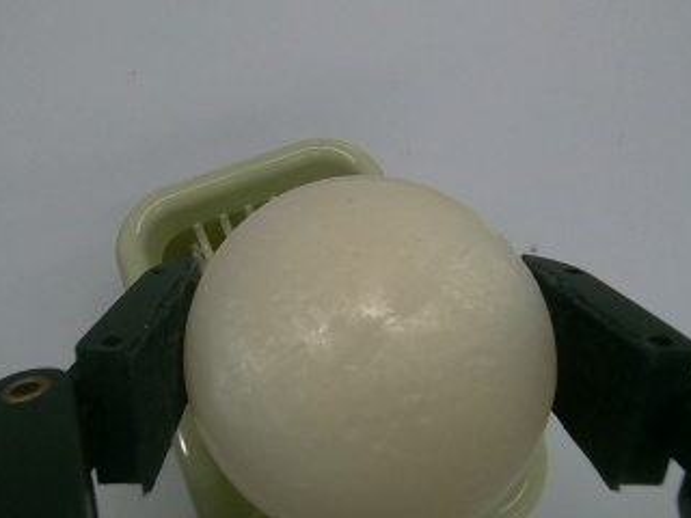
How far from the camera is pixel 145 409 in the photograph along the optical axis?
0.068 m

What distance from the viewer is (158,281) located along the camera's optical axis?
0.272 feet

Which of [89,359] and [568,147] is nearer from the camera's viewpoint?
[89,359]

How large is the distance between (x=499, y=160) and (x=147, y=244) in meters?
0.140

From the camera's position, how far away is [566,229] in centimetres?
18.4

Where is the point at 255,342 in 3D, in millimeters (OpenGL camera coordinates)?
(-14, -13, -71)

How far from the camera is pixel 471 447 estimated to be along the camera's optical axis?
0.070m

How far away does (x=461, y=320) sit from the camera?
0.073m

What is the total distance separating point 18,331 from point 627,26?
29.5cm

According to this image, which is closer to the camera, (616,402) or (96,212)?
(616,402)

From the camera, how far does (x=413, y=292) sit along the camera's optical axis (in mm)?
73

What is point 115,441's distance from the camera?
65 millimetres

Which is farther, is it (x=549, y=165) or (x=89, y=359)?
(x=549, y=165)

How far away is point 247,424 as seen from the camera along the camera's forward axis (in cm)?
6.9

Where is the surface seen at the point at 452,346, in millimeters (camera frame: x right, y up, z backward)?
(16, -13, -71)

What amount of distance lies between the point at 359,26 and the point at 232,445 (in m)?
0.208

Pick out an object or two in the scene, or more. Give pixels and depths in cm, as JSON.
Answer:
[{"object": "slicer", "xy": [251, 195], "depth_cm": 14.9}, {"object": "egg", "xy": [370, 350], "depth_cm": 6.9}]

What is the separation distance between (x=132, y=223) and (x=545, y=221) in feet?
0.485
